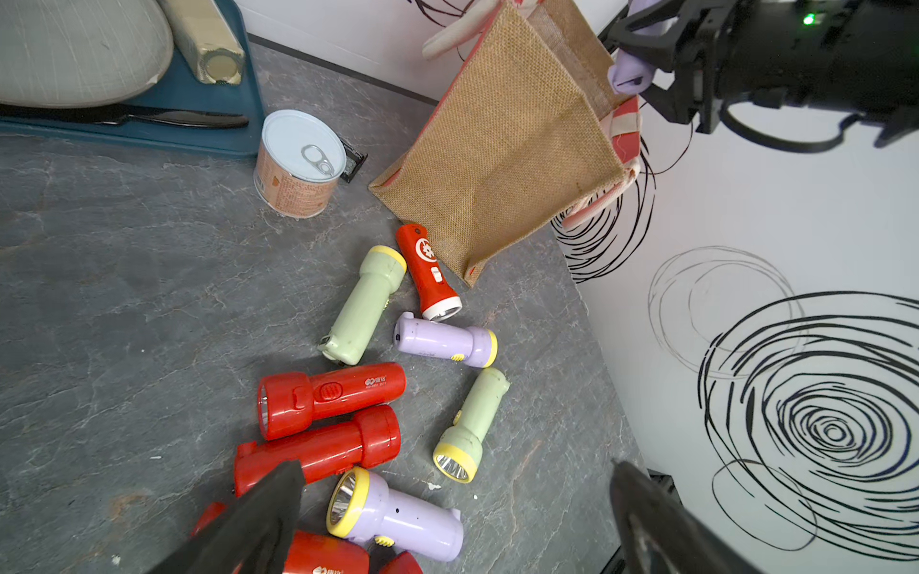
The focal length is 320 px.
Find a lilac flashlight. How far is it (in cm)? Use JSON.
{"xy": [422, 337], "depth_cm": 34.1}
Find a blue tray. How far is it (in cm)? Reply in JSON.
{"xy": [180, 92], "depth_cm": 31.1}
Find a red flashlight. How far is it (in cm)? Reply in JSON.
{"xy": [362, 441], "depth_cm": 26.7}
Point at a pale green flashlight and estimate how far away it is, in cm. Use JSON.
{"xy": [457, 453], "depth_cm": 31.0}
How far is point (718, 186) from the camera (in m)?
0.503
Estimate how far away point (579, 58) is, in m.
0.432
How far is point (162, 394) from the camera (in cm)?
23.4
